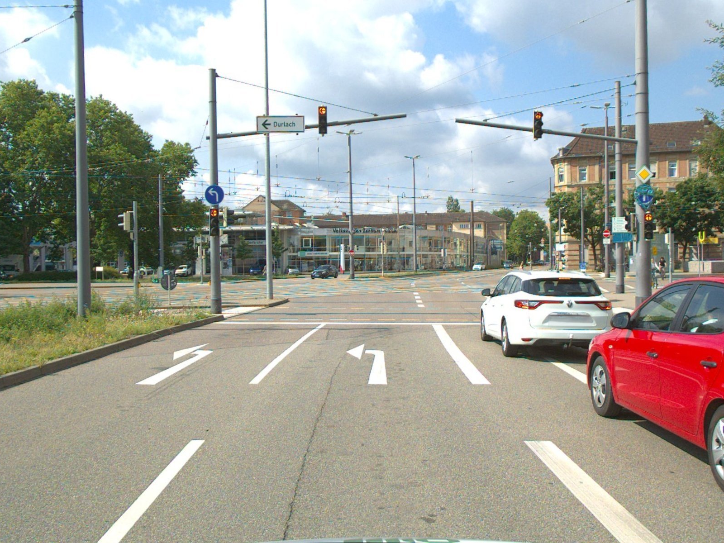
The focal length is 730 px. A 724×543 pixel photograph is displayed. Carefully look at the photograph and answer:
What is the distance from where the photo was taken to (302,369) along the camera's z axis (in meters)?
10.7

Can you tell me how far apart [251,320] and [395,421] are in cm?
1369

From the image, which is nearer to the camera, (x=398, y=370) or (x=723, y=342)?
(x=723, y=342)

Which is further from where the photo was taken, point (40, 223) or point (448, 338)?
point (40, 223)

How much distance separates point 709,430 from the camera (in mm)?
5405

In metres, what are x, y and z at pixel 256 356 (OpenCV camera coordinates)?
(-1.75, 1.35, 12.13)

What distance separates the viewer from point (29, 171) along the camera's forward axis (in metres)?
72.4

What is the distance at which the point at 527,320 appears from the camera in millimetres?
11875

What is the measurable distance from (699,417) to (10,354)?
10040mm

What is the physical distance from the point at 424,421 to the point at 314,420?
1.08 meters

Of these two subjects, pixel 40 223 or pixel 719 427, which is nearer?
pixel 719 427

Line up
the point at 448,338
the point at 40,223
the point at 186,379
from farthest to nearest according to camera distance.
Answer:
the point at 40,223
the point at 448,338
the point at 186,379

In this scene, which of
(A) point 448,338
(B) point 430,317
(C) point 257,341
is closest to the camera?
(C) point 257,341

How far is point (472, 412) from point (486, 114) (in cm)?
1967

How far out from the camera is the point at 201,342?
14.2 m

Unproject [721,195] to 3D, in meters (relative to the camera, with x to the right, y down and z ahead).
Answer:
(7.87, -1.59, 15.99)

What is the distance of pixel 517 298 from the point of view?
12.2 meters

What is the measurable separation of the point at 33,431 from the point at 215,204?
54.3ft

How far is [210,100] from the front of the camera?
2265cm

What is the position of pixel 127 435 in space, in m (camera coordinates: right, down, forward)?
(-2.09, 1.39, 6.52)

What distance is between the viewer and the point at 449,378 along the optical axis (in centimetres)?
995

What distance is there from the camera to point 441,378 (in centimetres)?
998

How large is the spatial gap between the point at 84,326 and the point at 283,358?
4822mm
